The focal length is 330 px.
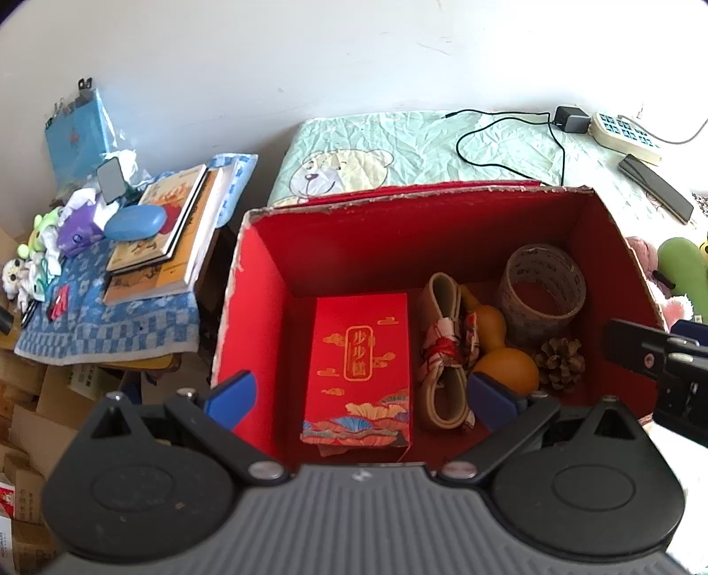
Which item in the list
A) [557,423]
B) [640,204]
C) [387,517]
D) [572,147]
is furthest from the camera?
[572,147]

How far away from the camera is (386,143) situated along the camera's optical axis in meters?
0.50

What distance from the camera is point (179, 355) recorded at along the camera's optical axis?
36.1cm

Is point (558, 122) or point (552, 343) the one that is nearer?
point (552, 343)

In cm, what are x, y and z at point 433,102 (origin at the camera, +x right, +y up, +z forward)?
(12.6, 35.2, 53.3)

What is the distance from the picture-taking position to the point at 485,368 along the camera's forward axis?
23.9 centimetres

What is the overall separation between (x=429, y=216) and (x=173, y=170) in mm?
676

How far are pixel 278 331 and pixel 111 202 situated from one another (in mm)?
517

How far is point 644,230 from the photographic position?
13.62 inches

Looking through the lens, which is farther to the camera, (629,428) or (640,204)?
(640,204)

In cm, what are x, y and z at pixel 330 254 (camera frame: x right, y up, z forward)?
(-3.1, 3.4, 28.9)

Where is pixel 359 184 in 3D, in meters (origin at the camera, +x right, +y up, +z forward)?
(-0.009, 0.151, 0.444)

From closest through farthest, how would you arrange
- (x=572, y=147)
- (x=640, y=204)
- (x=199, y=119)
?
(x=640, y=204), (x=572, y=147), (x=199, y=119)

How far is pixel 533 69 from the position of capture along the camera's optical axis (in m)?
0.45

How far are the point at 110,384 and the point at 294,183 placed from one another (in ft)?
3.56

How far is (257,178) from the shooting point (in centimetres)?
68.5

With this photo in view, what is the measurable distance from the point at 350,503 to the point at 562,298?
321mm

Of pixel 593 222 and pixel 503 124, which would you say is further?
pixel 503 124

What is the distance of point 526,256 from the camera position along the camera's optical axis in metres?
0.29

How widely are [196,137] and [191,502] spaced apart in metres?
0.73

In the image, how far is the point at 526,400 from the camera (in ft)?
0.30

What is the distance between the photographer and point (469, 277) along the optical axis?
32.4cm

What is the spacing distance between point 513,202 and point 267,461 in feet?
0.83
